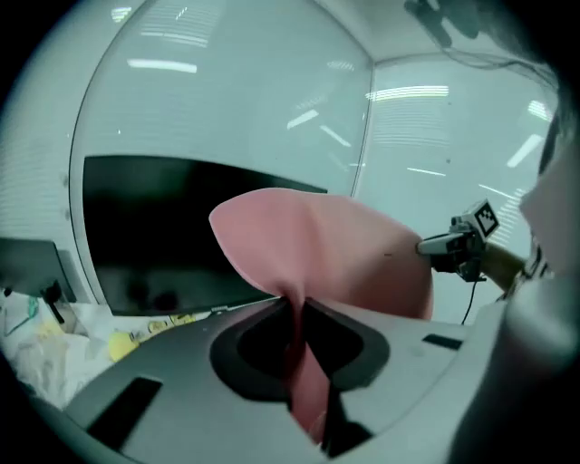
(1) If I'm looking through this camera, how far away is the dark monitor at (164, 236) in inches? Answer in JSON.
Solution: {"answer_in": 8}
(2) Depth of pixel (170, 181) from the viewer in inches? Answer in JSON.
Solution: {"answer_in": 8}
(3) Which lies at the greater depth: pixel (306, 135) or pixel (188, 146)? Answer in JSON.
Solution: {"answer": "pixel (306, 135)"}
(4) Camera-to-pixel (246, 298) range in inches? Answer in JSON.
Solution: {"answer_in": 15}
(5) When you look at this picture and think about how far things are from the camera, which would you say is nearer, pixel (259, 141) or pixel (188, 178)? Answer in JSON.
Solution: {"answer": "pixel (188, 178)"}
